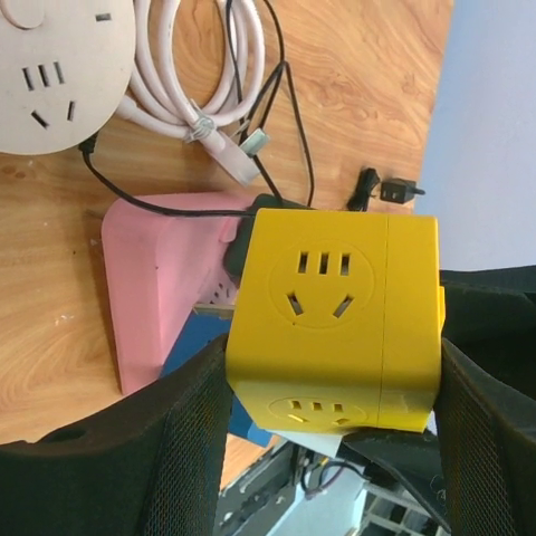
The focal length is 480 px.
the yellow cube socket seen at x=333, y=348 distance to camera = 12.7 cm
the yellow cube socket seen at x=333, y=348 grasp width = 5.6 cm
